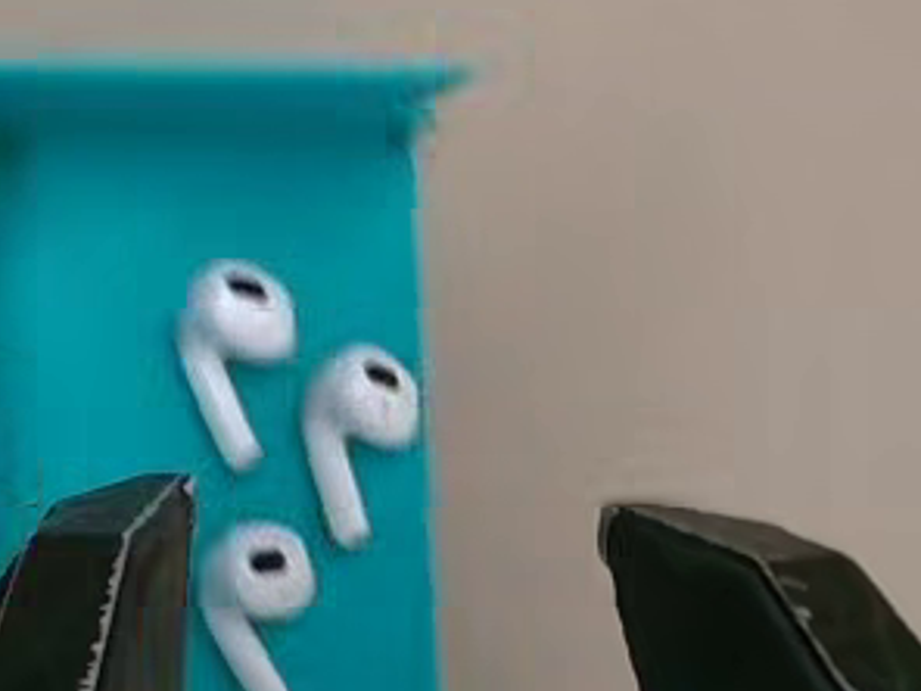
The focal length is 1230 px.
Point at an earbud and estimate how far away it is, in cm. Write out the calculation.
Position in the image: (234, 309)
Endpoints: (207, 425), (259, 268)
Span in pixels = √((259 − 207)² + (425 − 268)²) = 165 px
Actual span ≈ 2.4 cm
Depth = focal length × actual span / span in pixels = 1230 × 2.4 / 165 = 17.9 cm
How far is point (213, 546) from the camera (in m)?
0.19
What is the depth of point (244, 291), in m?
0.18
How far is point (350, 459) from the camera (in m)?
0.19
